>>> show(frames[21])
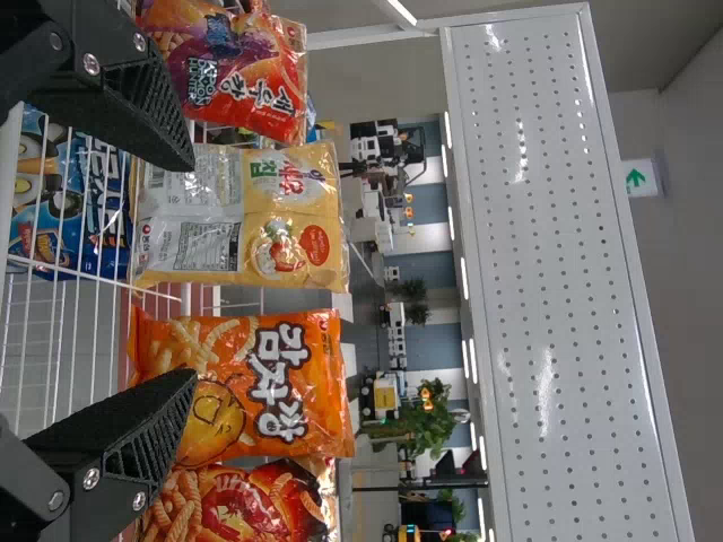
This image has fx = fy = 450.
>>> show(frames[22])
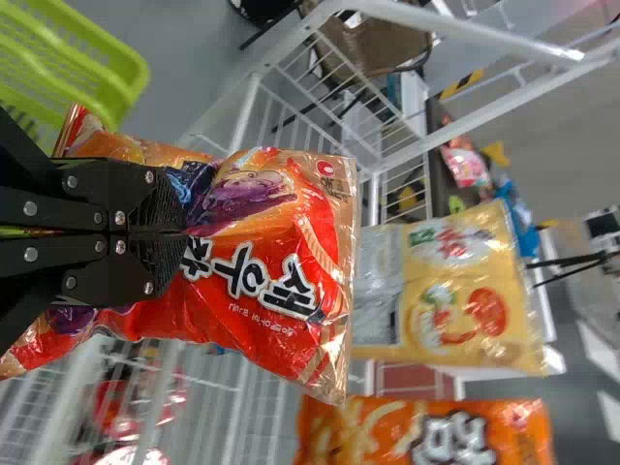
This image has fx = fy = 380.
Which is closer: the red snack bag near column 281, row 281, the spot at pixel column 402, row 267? red snack bag near column 281, row 281
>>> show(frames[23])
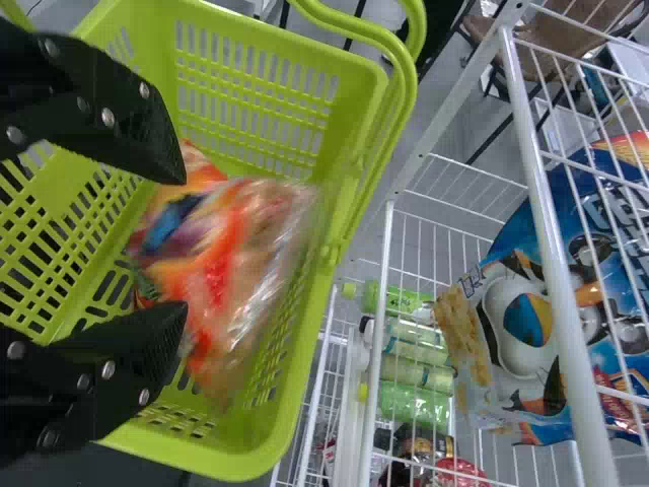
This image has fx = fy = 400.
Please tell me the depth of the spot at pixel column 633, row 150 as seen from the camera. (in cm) 36.4
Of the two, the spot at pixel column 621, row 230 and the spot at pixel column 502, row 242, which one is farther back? spot at pixel column 502, row 242
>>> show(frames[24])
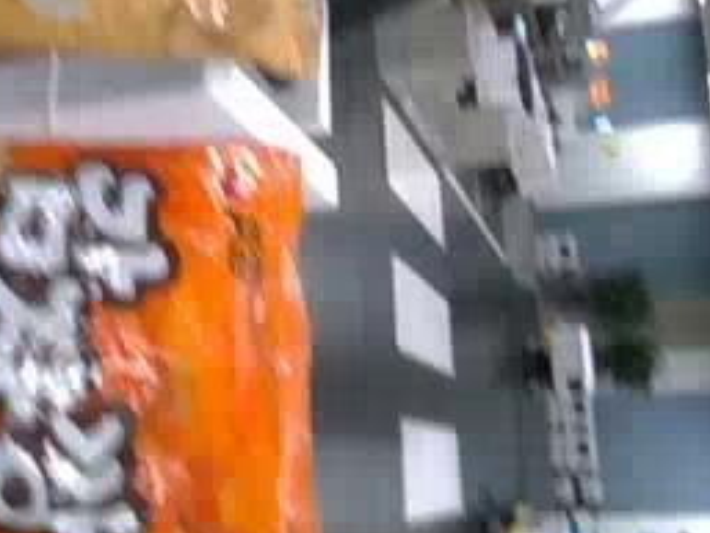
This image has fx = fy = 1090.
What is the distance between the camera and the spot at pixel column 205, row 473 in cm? 32.2
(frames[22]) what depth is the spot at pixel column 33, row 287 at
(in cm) 10.1
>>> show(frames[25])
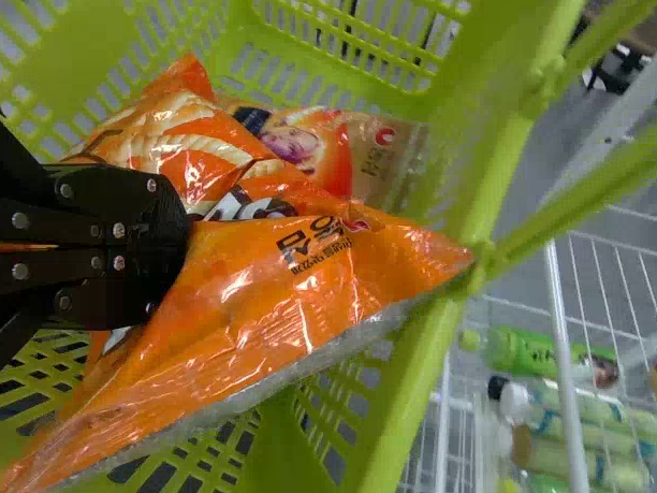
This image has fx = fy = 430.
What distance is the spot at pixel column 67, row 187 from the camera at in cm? 12.0
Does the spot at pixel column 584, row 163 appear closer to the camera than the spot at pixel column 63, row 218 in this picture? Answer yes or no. no
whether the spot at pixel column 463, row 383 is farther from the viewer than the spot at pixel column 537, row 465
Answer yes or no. yes
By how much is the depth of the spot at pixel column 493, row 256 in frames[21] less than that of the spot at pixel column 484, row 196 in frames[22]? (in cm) 98.1
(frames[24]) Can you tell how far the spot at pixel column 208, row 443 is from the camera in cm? 32.4
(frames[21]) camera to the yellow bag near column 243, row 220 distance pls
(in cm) 47.0
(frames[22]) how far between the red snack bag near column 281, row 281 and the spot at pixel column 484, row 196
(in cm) 150.0
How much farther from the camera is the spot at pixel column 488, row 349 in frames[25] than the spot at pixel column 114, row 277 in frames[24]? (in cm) 26.9
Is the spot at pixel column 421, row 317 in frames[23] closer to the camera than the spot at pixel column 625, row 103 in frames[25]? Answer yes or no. no
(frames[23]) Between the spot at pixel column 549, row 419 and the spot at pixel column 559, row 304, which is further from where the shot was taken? spot at pixel column 549, row 419
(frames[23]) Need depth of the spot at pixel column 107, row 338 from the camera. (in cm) 13.6
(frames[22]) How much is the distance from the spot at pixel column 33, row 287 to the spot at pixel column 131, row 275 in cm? 3.2
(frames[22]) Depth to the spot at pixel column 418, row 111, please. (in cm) 212.8
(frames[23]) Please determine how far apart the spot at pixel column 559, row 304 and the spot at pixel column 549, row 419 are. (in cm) 22.5
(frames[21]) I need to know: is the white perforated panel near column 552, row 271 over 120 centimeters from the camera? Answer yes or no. no
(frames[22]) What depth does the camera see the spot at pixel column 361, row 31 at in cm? 206.6
